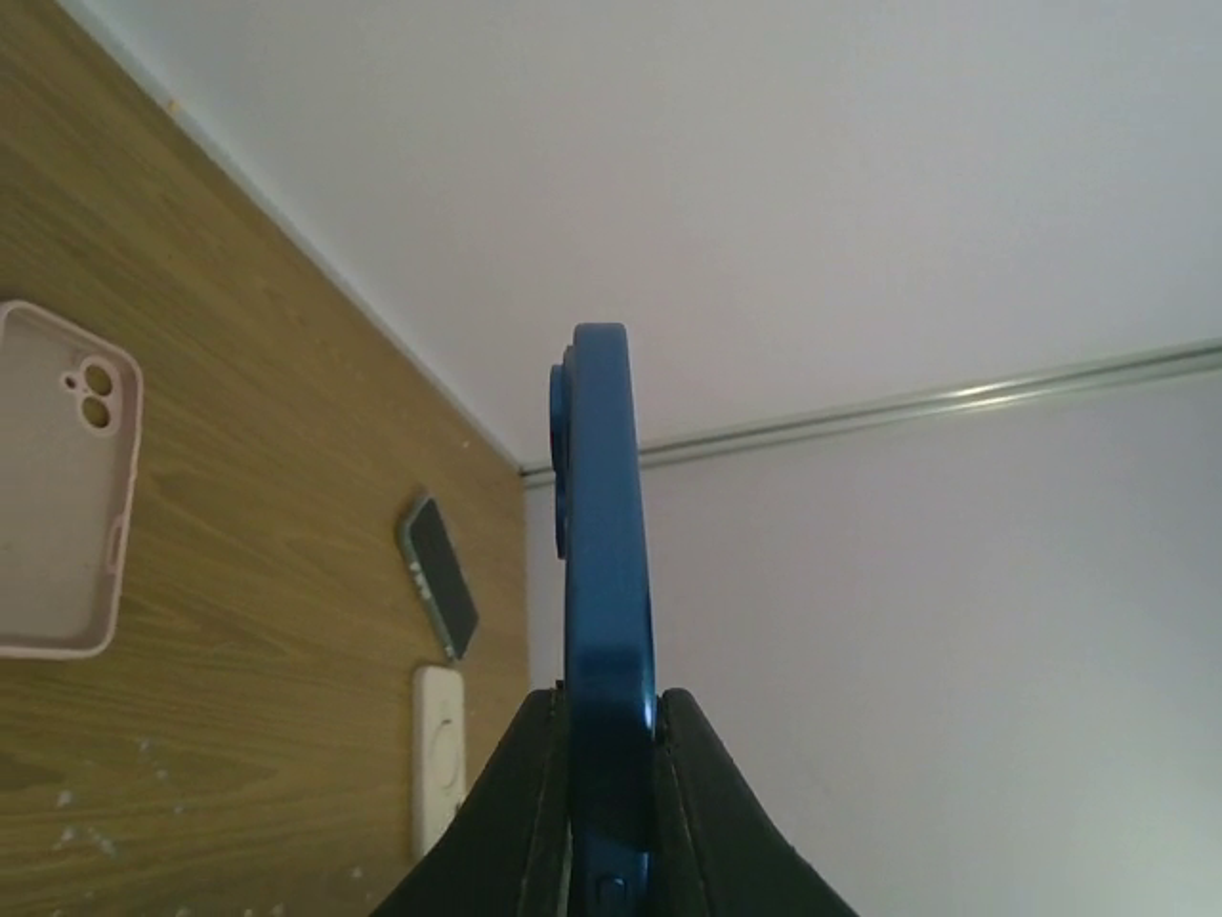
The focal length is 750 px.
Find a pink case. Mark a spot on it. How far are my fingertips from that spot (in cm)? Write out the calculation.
Where the fingertips would meet: pixel (614, 735), depth ≈ 9.5 cm
Pink case: pixel (69, 386), depth ≈ 35.0 cm
Forward = object depth - fingertip depth = 35.0 - 9.5 = 25.5 cm
Right of the fingertips ≈ -25.5 cm
Down from the fingertips ≈ -7.2 cm
Straight-line distance = √(forward² + right² + down²) = √(25.5² + (-25.5)² + (-7.2)²) = 36.8 cm
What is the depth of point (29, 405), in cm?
32.7
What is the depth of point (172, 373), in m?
0.419
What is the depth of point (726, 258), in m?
0.663
